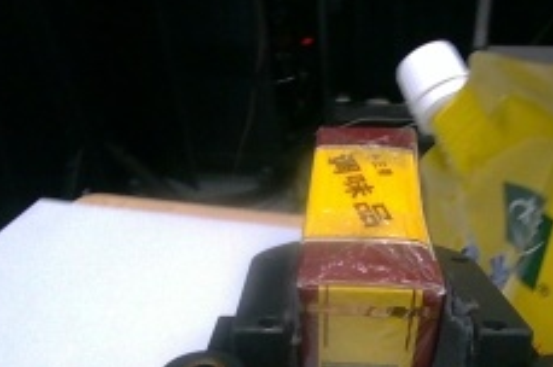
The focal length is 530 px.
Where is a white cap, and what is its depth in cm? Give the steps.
Position in the image: (433, 68)
Endpoints: (409, 106), (450, 47)
Span in pixels = √((450 − 409)² + (106 − 47)²) = 72 px
Physical span ≈ 2.2 cm
Distance = focal length × physical span / span in pixels = 530 × 2.2 / 72 = 16.2 cm
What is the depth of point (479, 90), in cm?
14.6
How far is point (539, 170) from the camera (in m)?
0.126
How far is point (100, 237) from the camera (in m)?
0.453
